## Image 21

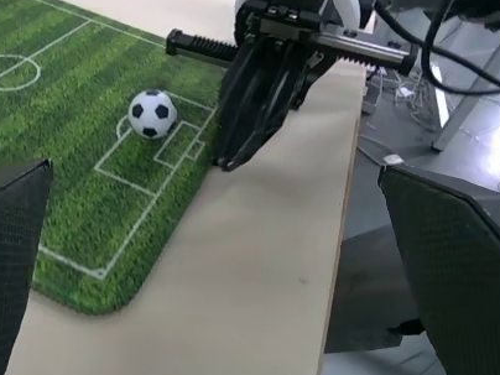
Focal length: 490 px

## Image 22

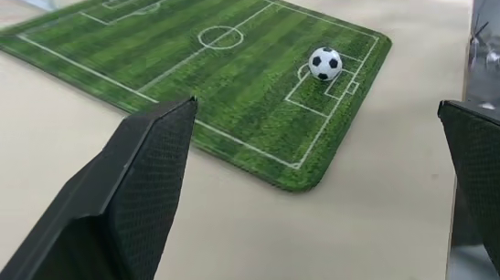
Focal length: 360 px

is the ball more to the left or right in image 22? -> right
